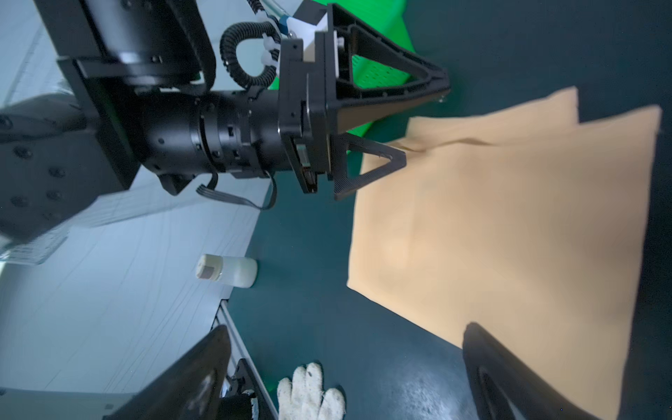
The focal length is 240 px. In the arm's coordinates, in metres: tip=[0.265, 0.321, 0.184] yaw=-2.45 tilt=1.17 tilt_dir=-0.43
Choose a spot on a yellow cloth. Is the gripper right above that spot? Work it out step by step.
Yellow cloth: pixel (498, 235)
Going straight down, the gripper lands at: (487, 340)
Error right in the image: about 0.033 m
Error up in the image: about 0.078 m
Image right, in the arm's axes = (cos(yaw), sin(yaw)) = (cos(-2.45), sin(-2.45)) = (-0.770, -0.638)
Image up, in the arm's axes = (-sin(yaw), cos(yaw)) = (0.638, -0.770)
Move = error right * image right + error up * image up = 0.033 * (-0.770, -0.638) + 0.078 * (0.638, -0.770) = (0.024, -0.081) m
Target = tip + move = (0.265, 0.321) + (0.024, -0.081) = (0.289, 0.240) m
Length of the move = sqrt(0.024^2 + (-0.081)^2) = 0.084 m
Lined up (within 0.02 m)? 0.084 >= 0.02, so no
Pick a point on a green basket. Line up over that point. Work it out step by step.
Green basket: pixel (390, 16)
Going straight down, the gripper lands at: (487, 340)
Error right in the image: about 0.018 m, ignoring height (the point only appears left of the landing spot because of the viewpoint)
Error up in the image: about 0.308 m
Image right, in the arm's axes = (cos(yaw), sin(yaw)) = (cos(-2.45), sin(-2.45)) = (-0.770, -0.638)
Image up, in the arm's axes = (-sin(yaw), cos(yaw)) = (0.638, -0.770)
Move = error right * image right + error up * image up = 0.018 * (-0.770, -0.638) + 0.308 * (0.638, -0.770) = (0.183, -0.249) m
Target = tip + move = (0.265, 0.321) + (0.183, -0.249) = (0.448, 0.072) m
Length of the move = sqrt(0.183^2 + (-0.249)^2) = 0.309 m
Lined up to begin with (within 0.02 m)? 0.309 >= 0.02, so no
